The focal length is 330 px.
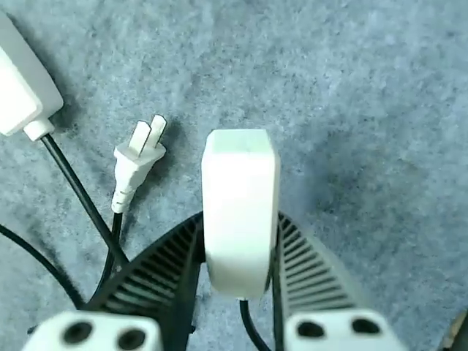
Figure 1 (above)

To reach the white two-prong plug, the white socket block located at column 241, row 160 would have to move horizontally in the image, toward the left.
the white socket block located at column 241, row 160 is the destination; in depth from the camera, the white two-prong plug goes closer
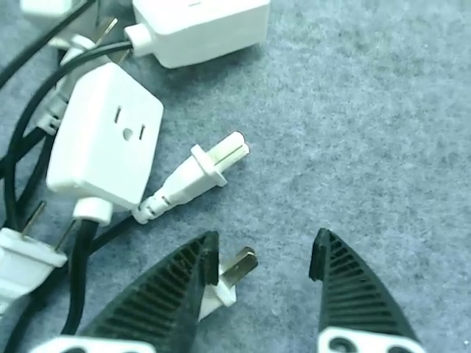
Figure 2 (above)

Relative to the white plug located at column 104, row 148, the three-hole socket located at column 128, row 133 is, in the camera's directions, 0 cm to the right, 1 cm up and 1 cm forward.
